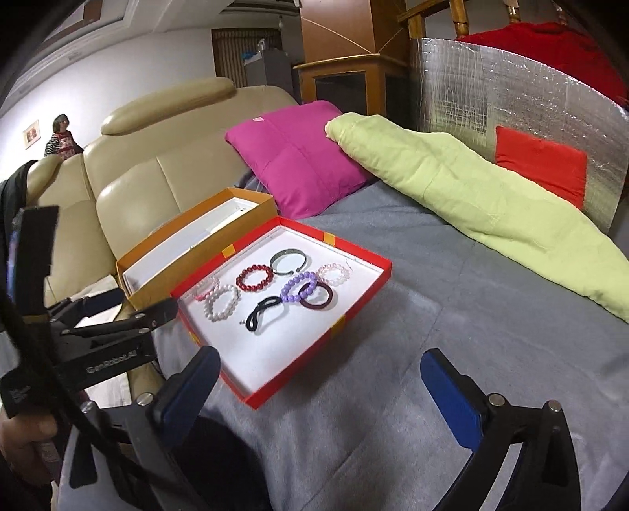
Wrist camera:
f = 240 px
In this image, the depth of the spot at pixel (501,175) is roughly 48.7 cm.
Measured point to point, the spot at pixel (501,175) and the spot at pixel (391,330) are 57.9 cm apart.
The spot at pixel (395,375) is farther from the camera than the spot at pixel (277,449) by 4.4 cm.
Along the camera's viewing axis, the spot at pixel (377,398) is 22.9 cm out.
